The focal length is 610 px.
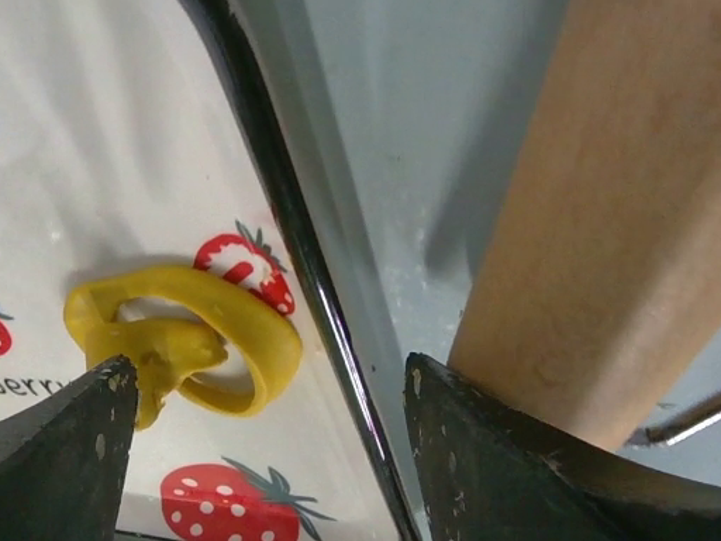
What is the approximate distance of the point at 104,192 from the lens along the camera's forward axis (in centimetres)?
15.1

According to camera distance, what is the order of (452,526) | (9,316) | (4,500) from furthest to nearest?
(9,316) → (452,526) → (4,500)

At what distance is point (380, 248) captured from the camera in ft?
0.50

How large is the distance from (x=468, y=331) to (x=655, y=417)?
0.262ft

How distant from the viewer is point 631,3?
0.252 feet

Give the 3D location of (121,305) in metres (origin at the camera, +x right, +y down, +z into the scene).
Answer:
(-0.073, 0.010, 0.176)

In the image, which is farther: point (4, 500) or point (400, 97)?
point (400, 97)

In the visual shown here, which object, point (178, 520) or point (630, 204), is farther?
point (178, 520)

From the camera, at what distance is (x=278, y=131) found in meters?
0.12

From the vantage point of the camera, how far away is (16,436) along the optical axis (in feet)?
0.28

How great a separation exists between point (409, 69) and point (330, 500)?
0.18 metres

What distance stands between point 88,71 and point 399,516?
0.17 meters

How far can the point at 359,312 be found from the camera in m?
0.17

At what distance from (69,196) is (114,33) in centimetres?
5.3

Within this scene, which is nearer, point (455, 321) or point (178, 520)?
point (455, 321)

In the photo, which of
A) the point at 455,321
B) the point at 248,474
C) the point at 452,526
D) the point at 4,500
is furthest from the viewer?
the point at 248,474

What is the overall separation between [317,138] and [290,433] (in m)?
0.12

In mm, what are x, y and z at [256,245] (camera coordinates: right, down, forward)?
(-27, -6, 153)

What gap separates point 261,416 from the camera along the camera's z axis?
0.683ft

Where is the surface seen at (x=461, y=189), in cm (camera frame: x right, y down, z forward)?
(2.1, -1.7, 13.6)

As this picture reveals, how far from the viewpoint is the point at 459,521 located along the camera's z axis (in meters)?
0.11

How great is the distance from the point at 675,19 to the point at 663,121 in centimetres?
1.2

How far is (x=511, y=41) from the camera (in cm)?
11.3
